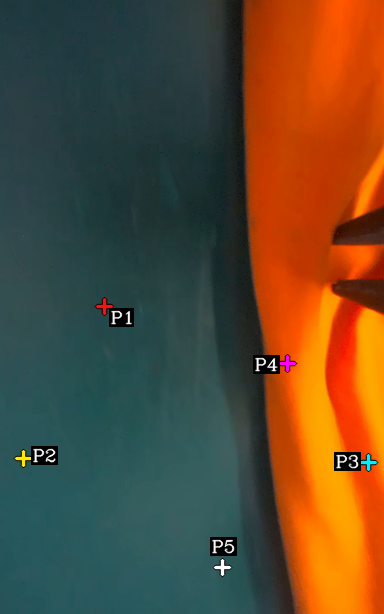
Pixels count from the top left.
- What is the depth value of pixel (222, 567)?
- It's about 0.128 metres away.
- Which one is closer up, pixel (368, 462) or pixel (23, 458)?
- pixel (23, 458)
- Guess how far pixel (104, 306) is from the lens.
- 0.088 metres.
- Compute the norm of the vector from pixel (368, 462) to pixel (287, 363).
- Around 0.053 metres, point to point.
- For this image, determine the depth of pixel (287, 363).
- Pixel (287, 363) sits about 0.103 metres away.
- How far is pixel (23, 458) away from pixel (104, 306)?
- I'd say 0.052 metres.
